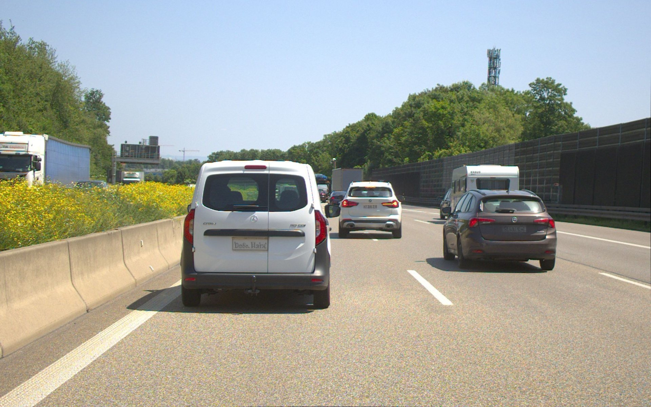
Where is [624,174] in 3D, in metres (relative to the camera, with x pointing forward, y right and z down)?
(57.51, 14.88, -1.24)

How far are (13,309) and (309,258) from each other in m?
3.60

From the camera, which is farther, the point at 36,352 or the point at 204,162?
the point at 204,162

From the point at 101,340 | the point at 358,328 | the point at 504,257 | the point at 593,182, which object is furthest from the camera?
the point at 593,182

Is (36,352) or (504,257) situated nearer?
(36,352)

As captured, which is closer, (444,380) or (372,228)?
(444,380)

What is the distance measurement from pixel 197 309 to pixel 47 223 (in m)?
1.95

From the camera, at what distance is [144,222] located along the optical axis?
67.7 ft

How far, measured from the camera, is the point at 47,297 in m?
11.6

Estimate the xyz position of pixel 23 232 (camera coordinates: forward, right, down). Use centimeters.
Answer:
(1182, -304, 33)

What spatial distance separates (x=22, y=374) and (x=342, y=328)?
406 cm

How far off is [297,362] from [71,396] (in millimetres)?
2274

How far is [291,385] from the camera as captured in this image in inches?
346

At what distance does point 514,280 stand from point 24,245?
920cm

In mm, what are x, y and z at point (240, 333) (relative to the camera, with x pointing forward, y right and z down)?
(11745, -837, 1352)

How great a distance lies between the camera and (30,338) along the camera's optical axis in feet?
34.2

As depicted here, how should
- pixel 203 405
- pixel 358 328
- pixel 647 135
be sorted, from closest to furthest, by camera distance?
1. pixel 203 405
2. pixel 358 328
3. pixel 647 135

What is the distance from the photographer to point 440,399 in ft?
27.1

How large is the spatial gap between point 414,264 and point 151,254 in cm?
612

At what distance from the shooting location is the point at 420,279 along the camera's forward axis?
18.6 meters

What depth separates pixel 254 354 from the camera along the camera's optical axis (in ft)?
33.9

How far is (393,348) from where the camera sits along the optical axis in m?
10.9

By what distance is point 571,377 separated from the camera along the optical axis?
30.4 ft
